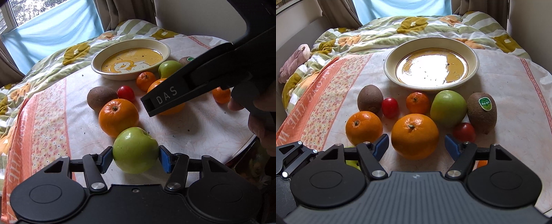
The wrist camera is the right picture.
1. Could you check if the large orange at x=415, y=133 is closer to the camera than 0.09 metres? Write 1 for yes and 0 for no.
0
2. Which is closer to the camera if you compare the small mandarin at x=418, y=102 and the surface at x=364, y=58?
The small mandarin at x=418, y=102.
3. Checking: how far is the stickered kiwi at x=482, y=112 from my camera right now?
Approx. 0.154 metres.
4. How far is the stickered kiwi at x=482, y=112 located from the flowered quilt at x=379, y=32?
Approx. 1.050 metres.
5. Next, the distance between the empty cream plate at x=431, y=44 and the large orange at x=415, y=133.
Approx. 0.267 metres.
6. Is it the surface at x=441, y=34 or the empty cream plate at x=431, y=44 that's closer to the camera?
The empty cream plate at x=431, y=44.
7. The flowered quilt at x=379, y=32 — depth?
Approx. 0.915 metres.
